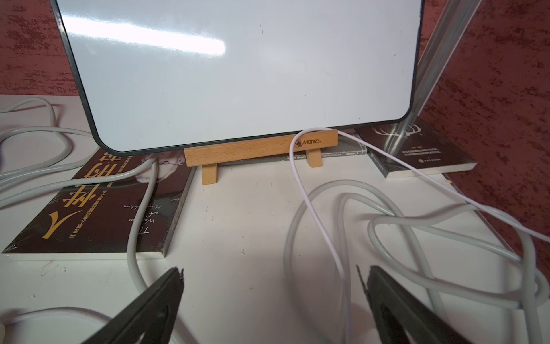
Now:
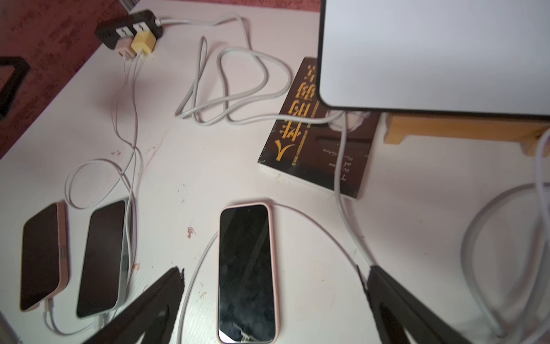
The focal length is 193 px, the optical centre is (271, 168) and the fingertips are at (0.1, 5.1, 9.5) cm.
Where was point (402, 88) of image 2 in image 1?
[188, 119]
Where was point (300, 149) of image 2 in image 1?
[90, 213]
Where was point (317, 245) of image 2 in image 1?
out of view
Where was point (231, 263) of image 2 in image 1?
out of view
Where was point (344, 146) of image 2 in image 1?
[149, 196]
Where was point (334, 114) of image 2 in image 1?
[141, 166]
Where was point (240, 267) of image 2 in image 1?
out of view
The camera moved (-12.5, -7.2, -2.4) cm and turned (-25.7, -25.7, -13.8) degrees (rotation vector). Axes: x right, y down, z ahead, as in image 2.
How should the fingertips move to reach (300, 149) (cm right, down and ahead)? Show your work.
Match in image 1: (90, 213)
Lens distortion: small
Corrected for the turn = (90, 213) rotated by (25.7, 25.7, 13.8) degrees = (212, 98)
Shift in x = 212 - 300 = -88 px
Pixels from centre = 212 - 271 = -59 px
Depth = (focal length * move right - pixels from centre * move ahead) / shift = (193 * (-12.5) - (-59) * (-2.4)) / (-88) = (-2412.5 - 141.6) / (-88) = -2554.1 / (-88) = 29.0 cm
Right of the camera ~ 4.4 cm
Down from the camera ~ -2.7 cm
Offset = (right, down, depth) - fingertips = (4.4, -2.7, 29.0) - (0.1, 5.1, 9.5) = (4.3, -7.8, 19.5) cm
Between the fingers? no
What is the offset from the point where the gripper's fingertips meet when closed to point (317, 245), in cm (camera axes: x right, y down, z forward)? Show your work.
Match in image 1: out of view, so can't triangulate
Depth by eye ~ 24.6 cm
Right of the camera ~ 5.8 cm
Down from the camera ~ 9.1 cm
Offset = (right, down, depth) - fingertips = (5.8, 9.1, 24.6) - (0.1, 5.1, 9.5) = (5.7, 4.0, 15.1) cm
Between the fingers? no
